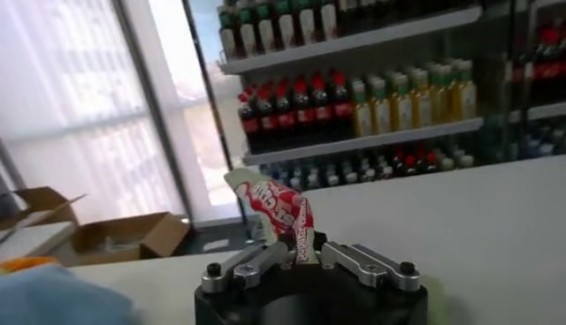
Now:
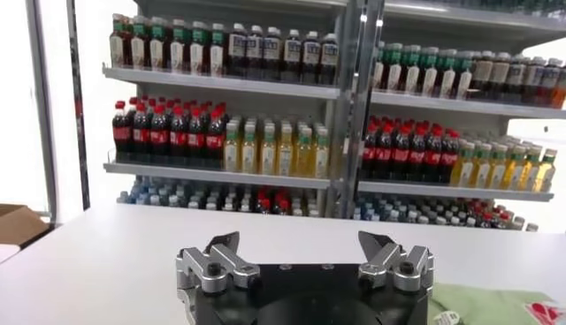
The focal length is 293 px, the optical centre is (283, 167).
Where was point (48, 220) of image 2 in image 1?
[187, 221]
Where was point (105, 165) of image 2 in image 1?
[244, 160]
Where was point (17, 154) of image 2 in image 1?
[149, 169]
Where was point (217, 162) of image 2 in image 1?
[351, 129]
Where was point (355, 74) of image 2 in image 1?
out of view
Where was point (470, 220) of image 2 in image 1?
out of view
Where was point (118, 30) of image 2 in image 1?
[226, 22]
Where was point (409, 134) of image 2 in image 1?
out of view
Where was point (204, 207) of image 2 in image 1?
[344, 179]
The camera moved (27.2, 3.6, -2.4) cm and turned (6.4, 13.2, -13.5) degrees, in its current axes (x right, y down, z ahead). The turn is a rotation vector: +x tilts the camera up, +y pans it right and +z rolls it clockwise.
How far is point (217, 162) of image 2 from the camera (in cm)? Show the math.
Match in image 1: (351, 129)
Lens distortion: small
With the camera's turn undone = (351, 129) rotated by (-6.4, -13.2, 13.5) degrees = (286, 171)
Shift in x = 286 − 217 = 69 px
Pixels from centre = 286 − 283 = 3 px
Depth = (focal length × move right − pixels from centre × move ahead) ÷ shift = (293 × 27.2 − 3 × (-2.4)) ÷ 69 = (7969.6 − (-7.2)) ÷ 69 = 7976.8 ÷ 69 = 115.6 cm
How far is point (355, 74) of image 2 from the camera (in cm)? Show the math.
Match in image 1: out of view, so can't triangulate
Depth ≈ 100.1 cm
